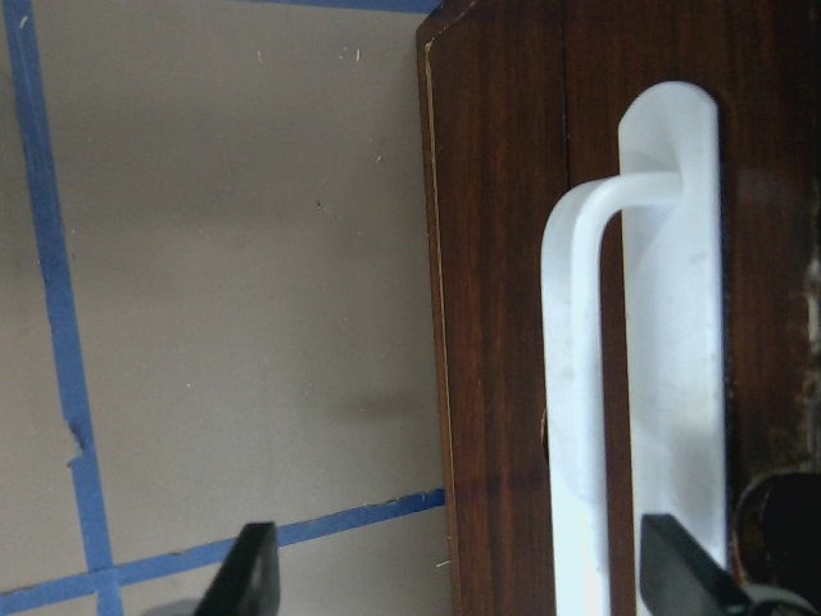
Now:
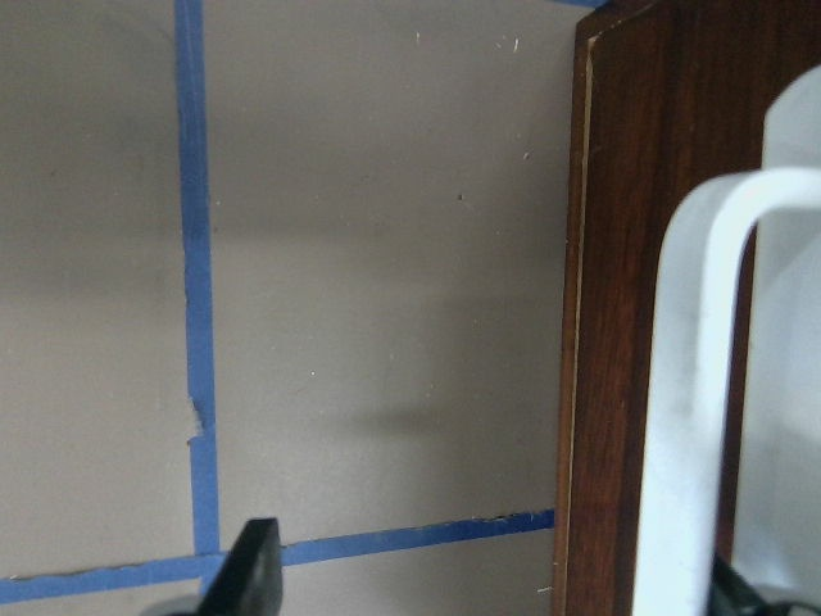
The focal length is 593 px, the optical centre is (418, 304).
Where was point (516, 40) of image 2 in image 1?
[357, 50]
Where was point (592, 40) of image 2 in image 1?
[428, 45]
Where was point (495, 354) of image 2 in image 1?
[370, 348]
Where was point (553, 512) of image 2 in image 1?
[443, 490]
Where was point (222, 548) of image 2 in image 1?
[116, 562]
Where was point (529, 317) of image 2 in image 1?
[399, 310]
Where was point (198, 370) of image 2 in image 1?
[70, 393]
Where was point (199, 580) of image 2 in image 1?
[96, 595]
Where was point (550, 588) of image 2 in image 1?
[448, 561]
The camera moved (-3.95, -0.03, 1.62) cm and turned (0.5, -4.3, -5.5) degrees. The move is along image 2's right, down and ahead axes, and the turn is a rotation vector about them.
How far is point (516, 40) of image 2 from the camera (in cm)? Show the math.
Same point in image 1: (357, 50)
Lens distortion: small
With the camera's turn undone = (357, 50) rotated by (-0.5, 4.3, 5.5) degrees = (426, 54)
Parallax in x = 426 - 516 = -90 px
Pixels from centre = 426 - 418 = 8 px
Depth = (focal length * move right - pixels from centre * move ahead) / parallax = (593 * (-3.95) - 8 * 1.62) / (-90) = (-2342.35 - 12.96) / (-90) = -2355.31 / (-90) = 26.2 cm
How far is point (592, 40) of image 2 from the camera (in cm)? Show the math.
Same point in image 1: (428, 45)
Lens distortion: small
With the camera's turn undone = (428, 45) rotated by (-0.5, 4.3, 5.5) degrees = (497, 54)
Parallax in x = 497 - 592 = -95 px
Pixels from centre = 497 - 418 = 79 px
Depth = (focal length * move right - pixels from centre * move ahead) / parallax = (593 * (-3.95) - 79 * 1.62) / (-95) = (-2342.35 - 127.98) / (-95) = -2470.33 / (-95) = 26.0 cm
